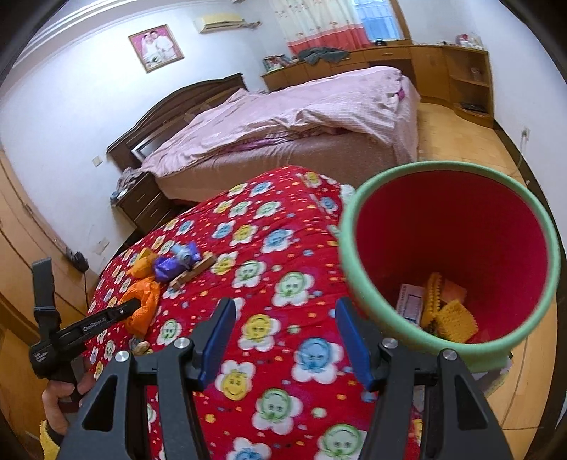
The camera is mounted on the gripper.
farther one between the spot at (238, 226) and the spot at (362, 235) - The spot at (238, 226)
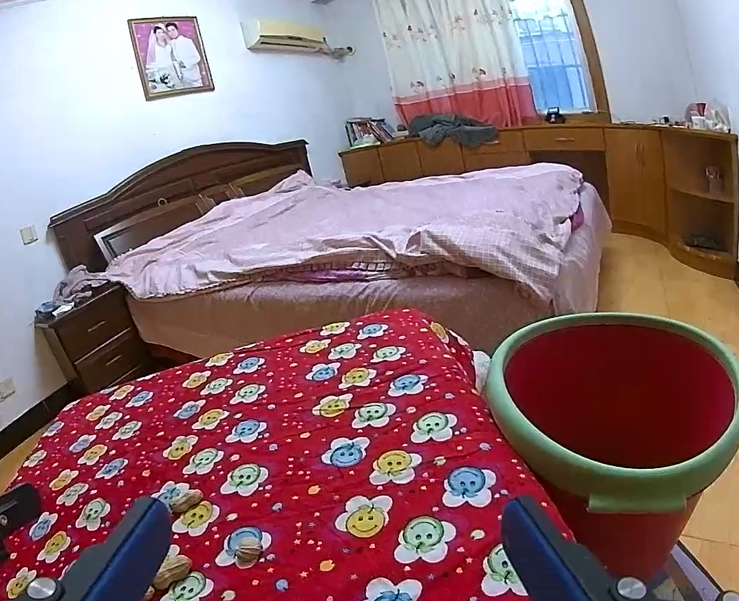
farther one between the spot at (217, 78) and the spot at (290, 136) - The spot at (290, 136)
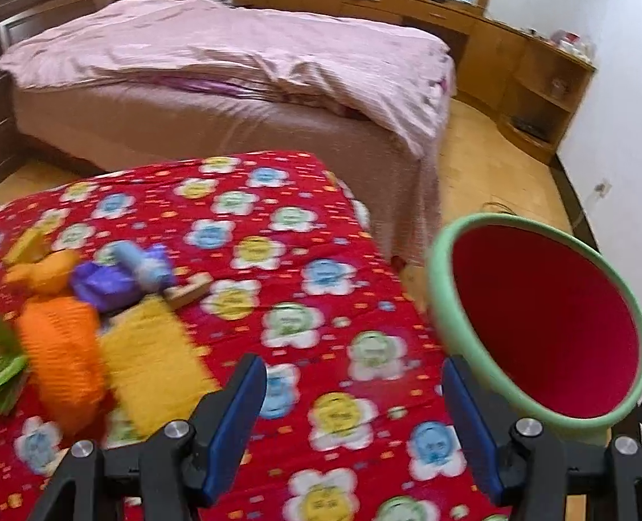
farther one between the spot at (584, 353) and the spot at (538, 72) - The spot at (538, 72)
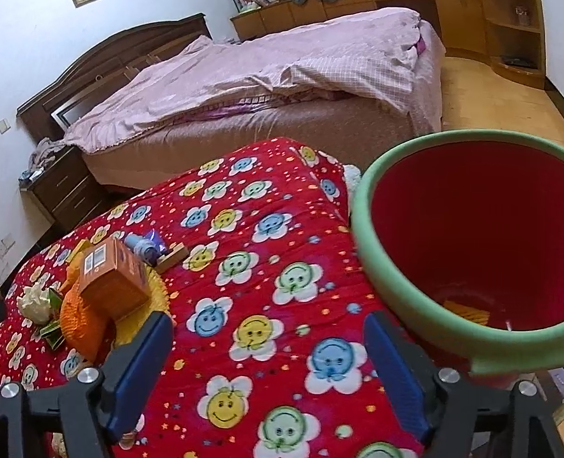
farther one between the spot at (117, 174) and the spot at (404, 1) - The spot at (404, 1)
